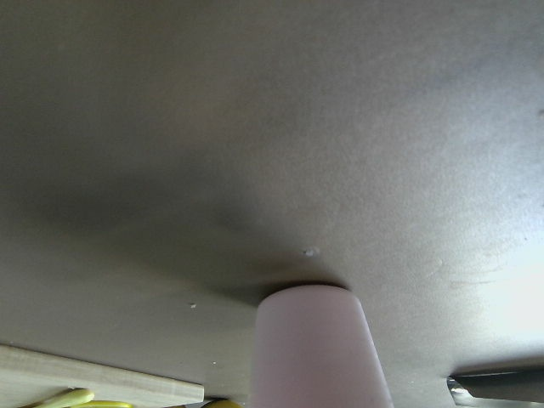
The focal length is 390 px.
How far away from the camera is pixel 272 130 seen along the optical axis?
0.11m

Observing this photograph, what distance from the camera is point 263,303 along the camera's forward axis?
20.9 cm

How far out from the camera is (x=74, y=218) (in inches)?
5.63

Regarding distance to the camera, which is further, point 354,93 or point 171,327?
point 171,327

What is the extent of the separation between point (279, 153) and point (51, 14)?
0.07 m

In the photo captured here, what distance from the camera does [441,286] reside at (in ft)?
0.70

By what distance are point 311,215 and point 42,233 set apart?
0.338 ft

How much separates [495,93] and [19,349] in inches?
12.78

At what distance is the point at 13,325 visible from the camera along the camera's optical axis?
9.42 inches

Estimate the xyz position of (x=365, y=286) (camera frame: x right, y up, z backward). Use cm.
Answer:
(5.0, -4.5, -21.0)

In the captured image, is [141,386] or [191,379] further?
[191,379]

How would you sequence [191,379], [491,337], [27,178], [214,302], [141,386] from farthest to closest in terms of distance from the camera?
[191,379] > [141,386] > [491,337] > [214,302] > [27,178]

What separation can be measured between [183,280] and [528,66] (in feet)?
0.53

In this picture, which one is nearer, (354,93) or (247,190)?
(354,93)

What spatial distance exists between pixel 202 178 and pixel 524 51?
0.09 metres

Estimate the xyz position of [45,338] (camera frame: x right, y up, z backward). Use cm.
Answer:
(-15.3, -9.2, -26.4)

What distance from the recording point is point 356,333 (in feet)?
0.60

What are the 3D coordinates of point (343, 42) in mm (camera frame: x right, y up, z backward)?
(16, 36, -88)

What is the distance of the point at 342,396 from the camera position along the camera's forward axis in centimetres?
15.7

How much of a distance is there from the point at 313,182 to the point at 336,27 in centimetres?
5.5

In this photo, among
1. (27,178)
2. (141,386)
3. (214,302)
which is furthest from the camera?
(141,386)

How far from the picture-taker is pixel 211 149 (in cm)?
11.5

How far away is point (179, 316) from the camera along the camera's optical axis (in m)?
0.24
